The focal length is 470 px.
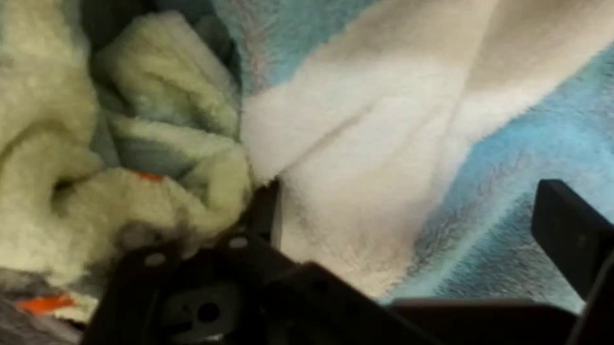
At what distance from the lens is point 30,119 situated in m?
0.10

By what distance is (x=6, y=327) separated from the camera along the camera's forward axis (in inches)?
5.16

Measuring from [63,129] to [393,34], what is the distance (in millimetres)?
97

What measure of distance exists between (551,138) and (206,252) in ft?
0.47

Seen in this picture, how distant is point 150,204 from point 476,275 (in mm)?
121

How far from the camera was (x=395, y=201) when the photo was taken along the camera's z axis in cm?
16.6

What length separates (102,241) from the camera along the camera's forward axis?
110 millimetres

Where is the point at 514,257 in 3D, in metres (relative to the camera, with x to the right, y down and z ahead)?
(0.078, 0.032, 0.176)

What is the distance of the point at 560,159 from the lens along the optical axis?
18.5cm

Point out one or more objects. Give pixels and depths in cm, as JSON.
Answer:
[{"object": "towel", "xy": [460, 93], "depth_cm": 16.4}]

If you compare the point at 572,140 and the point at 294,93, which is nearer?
the point at 294,93

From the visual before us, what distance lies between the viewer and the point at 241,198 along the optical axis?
0.457ft

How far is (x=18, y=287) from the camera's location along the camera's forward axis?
108 millimetres

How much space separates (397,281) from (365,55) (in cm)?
8.1

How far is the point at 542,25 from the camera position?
0.17m

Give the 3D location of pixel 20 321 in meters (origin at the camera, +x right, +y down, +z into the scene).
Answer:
(-0.077, 0.040, 0.131)

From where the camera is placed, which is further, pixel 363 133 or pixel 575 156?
pixel 575 156

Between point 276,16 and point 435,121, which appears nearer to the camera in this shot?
point 276,16
